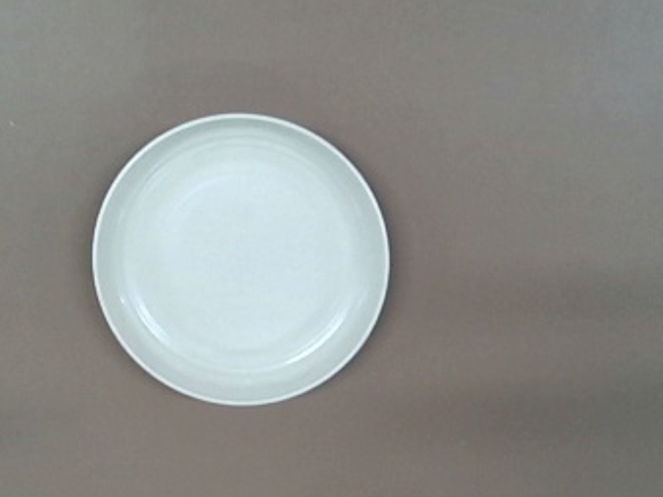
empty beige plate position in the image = column 241, row 260
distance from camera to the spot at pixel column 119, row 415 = 55 cm
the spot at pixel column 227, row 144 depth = 51 cm
